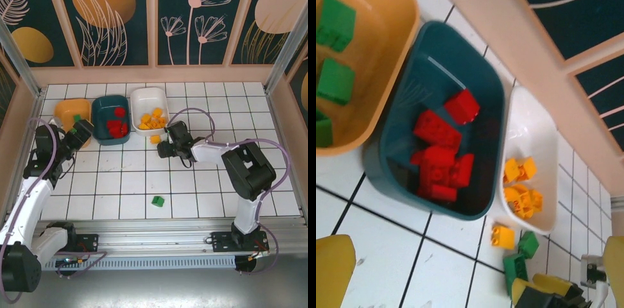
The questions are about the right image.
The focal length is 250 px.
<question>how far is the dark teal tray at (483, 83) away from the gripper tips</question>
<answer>34.9 centimetres.</answer>
